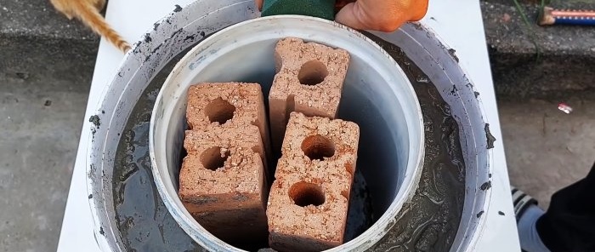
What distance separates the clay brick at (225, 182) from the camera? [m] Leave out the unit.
1.15
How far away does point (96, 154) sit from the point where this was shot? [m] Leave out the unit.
1.19
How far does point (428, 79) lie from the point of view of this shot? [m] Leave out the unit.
1.28
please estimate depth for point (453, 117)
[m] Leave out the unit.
1.25
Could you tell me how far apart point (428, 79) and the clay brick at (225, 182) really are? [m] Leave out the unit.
0.34
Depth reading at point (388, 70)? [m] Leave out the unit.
1.20
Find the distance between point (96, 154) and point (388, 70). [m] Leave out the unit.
0.40
